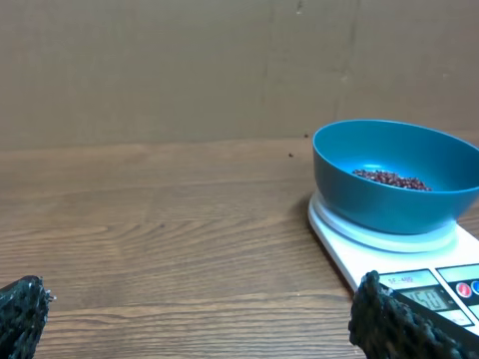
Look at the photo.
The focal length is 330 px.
(1) How far should the hand move laterally to line up with the display at (426, 295)? Report lengths in m. Reply in plain English.
Solution: For the display at (426, 295): 0.193 metres right.
(2) How far should the hand move laterally to line up with the bowl at (404, 149)? Report lengths in m. Reply in plain English.
Solution: For the bowl at (404, 149): 0.246 metres right.
(3) How far should the hand move laterally to line up with the white scale at (437, 265)? Report lengths in m. Reply in plain English.
Solution: For the white scale at (437, 265): 0.219 metres right.
(4) up or down in the picture so the gripper points at the display at (426, 295)
Reply in plain English.
Solution: Looks like down.
